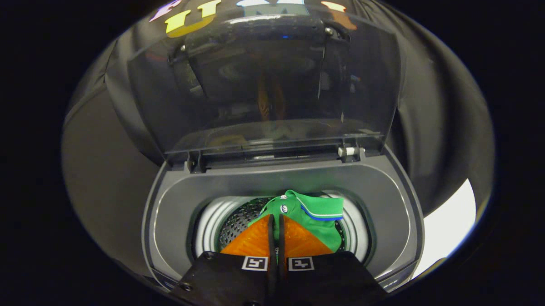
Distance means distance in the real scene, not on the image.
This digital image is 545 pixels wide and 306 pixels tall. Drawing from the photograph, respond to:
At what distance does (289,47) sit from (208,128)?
0.152 m

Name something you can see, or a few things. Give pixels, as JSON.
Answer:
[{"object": "green polo shirt", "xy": [314, 213]}, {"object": "grey washing machine", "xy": [385, 193]}]

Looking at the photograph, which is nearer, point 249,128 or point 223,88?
point 223,88

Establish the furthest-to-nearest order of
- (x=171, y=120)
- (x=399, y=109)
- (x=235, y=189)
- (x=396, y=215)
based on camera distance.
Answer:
(x=399, y=109), (x=235, y=189), (x=171, y=120), (x=396, y=215)

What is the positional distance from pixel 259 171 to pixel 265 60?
0.507ft

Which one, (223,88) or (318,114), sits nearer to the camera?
(223,88)

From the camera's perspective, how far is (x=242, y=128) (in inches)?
7.47

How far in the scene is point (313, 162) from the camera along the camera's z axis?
7.62 inches

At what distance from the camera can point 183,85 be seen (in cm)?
14.1

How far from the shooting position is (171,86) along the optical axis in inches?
5.42

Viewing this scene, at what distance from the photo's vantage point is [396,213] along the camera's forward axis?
11.6cm

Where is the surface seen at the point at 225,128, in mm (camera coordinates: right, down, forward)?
(-63, -37, 190)

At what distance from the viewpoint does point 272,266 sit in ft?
0.192

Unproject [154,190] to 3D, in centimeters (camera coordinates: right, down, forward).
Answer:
(-19.2, 6.6, 17.4)

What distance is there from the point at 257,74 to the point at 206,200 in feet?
0.766

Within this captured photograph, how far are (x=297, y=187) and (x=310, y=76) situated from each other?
0.172 meters

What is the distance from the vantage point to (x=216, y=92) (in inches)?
6.07

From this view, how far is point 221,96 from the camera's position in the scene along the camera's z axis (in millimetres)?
158
